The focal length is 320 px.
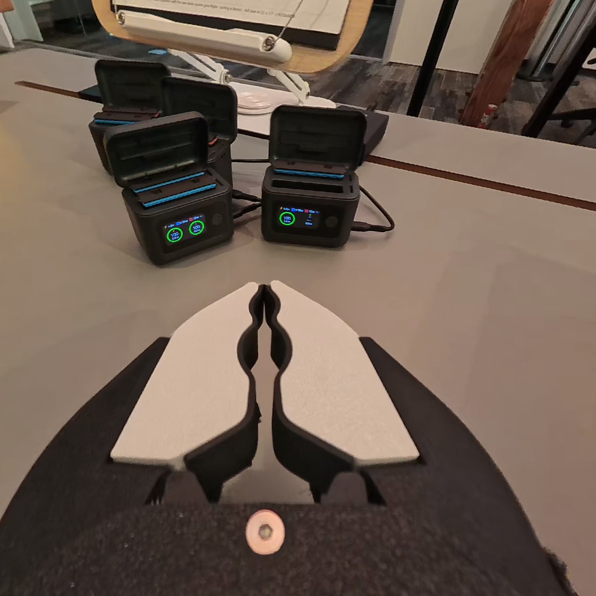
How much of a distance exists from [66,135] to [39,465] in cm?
47.6

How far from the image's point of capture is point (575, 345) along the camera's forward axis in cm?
24.0

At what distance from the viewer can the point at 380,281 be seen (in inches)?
10.39

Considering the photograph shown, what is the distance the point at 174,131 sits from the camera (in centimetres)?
22.9

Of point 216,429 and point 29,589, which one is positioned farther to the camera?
point 216,429

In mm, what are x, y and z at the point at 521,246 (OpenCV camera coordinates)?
(197, -45, 312)

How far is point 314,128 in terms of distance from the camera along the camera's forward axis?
26.8 centimetres

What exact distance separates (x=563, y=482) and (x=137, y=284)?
0.933 feet

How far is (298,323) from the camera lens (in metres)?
0.102

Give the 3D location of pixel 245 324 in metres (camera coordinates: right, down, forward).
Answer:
(-0.017, 0.009, 0.099)

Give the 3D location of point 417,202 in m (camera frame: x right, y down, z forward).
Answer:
(0.120, -0.098, 0.349)

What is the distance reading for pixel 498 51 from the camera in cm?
207.1

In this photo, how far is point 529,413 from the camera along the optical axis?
0.659ft

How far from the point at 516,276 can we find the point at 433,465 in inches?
10.66

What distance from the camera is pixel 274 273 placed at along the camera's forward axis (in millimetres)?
258

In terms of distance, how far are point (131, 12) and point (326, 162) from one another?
29.3 cm

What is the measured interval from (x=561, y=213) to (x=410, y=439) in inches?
15.44

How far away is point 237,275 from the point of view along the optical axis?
0.253m

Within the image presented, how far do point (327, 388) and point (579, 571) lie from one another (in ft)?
0.550
